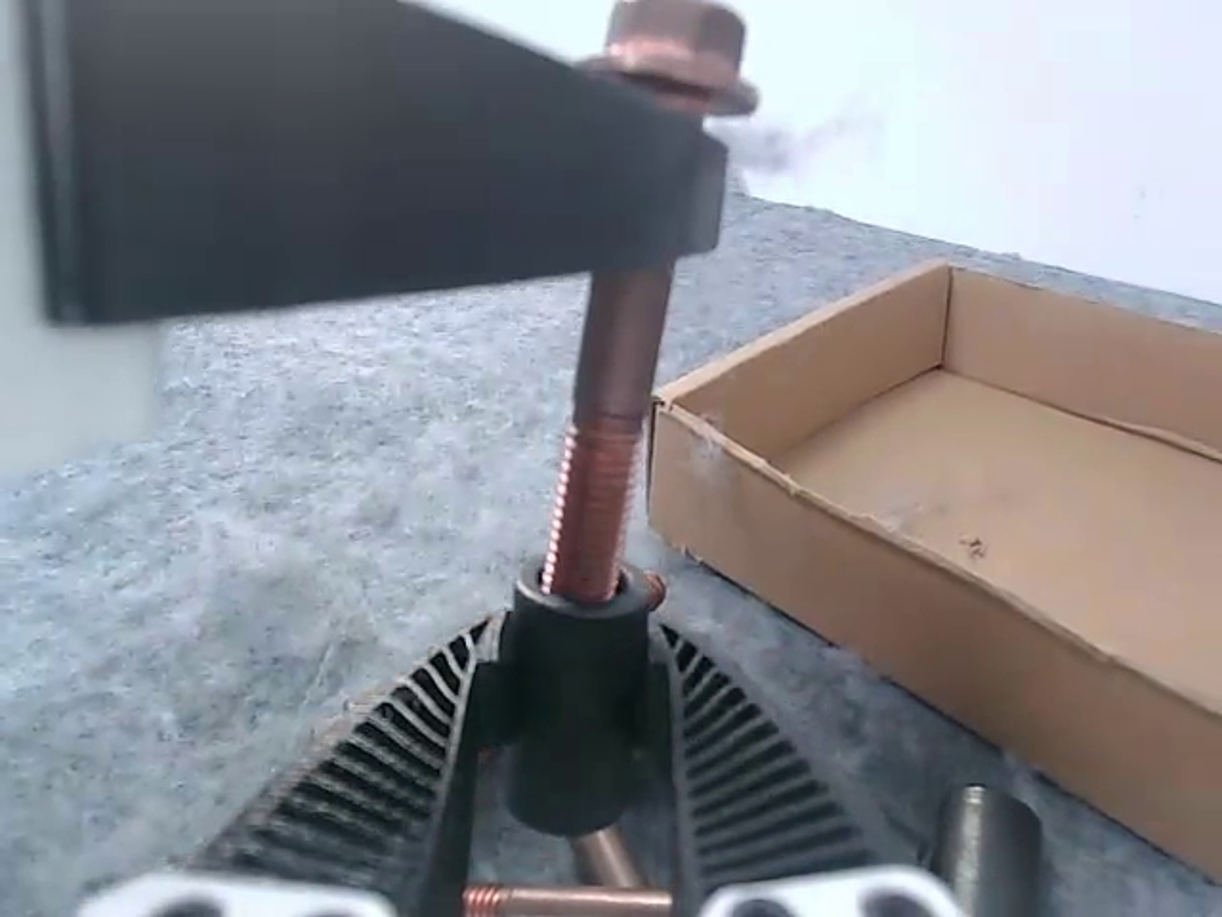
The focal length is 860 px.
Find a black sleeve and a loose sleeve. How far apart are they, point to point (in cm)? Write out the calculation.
Black sleeve: pixel (575, 717), depth ≈ 11.2 cm
Loose sleeve: pixel (984, 841), depth ≈ 16.1 cm
Difference in the image plane ≈ 8.2 cm
Depth difference = 16.1 - 11.2 = 4.9 cm
Total distance = √(difference in the image plane² + depth difference²) = √(8.2² + 4.9²) = 9.6 cm
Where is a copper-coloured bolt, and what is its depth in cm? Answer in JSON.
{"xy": [608, 402], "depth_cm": 10.6}
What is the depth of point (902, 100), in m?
0.422
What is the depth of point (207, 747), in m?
0.192
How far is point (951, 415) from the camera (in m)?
0.296
